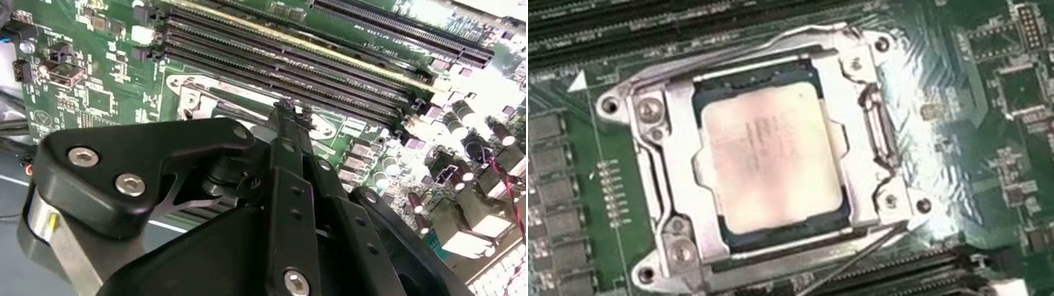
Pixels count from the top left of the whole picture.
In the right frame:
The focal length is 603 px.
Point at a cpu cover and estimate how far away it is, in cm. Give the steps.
Pixel: (676, 192)
Opposite edges: (645, 188), (891, 127)
Size in the image = √((891 − 645)² + (188 − 127)²) = 253 px
True size ≈ 8.3 cm
Distance = focal length × true size ÷ size in the image = 603 × 8.3 ÷ 253 = 19.8 cm
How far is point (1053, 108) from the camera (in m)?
0.21
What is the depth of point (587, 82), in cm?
19.8
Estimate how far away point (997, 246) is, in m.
0.20
